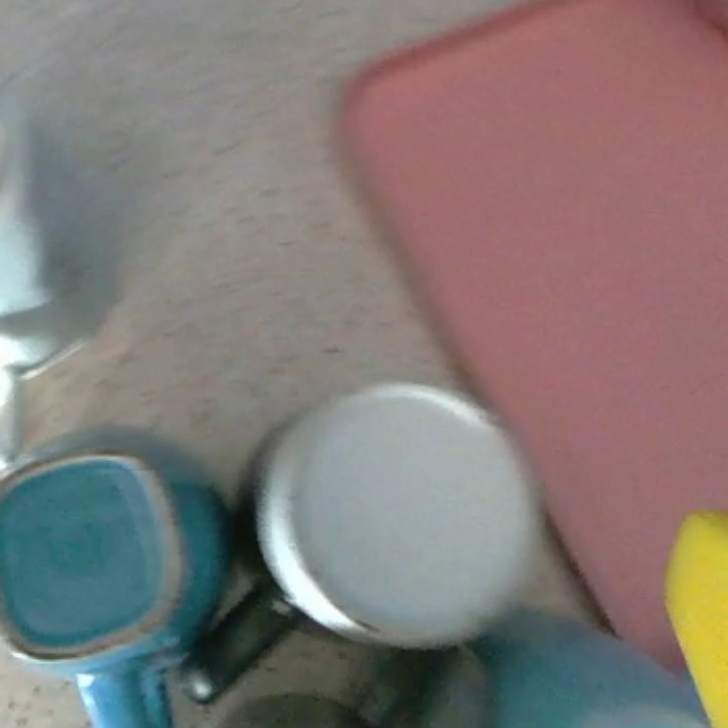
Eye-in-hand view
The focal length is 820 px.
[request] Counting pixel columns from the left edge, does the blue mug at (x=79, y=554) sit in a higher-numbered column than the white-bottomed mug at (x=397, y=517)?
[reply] no
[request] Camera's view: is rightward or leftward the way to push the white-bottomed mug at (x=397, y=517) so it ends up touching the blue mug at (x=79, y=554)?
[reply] leftward
